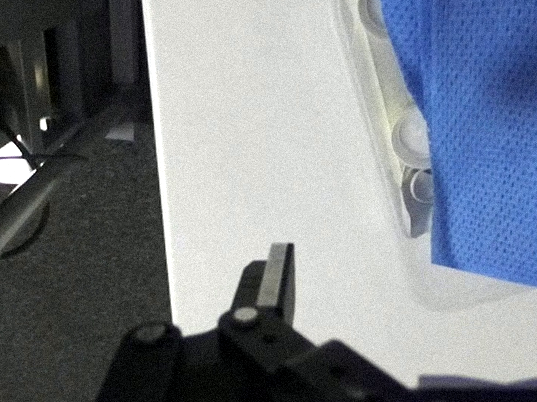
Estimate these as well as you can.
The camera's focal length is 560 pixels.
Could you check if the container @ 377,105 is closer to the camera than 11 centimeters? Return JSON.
{"answer": false}
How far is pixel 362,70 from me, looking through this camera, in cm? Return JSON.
{"answer_cm": 26.3}
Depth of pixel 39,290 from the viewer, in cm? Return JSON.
{"answer_cm": 134.8}
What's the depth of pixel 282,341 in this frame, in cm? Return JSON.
{"answer_cm": 10.8}
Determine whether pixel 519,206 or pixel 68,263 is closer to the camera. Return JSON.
{"answer": "pixel 519,206"}
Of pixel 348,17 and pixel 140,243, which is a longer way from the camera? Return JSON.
{"answer": "pixel 140,243"}
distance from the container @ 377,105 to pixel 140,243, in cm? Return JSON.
{"answer_cm": 108.5}
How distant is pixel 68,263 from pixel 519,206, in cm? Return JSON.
{"answer_cm": 122.1}
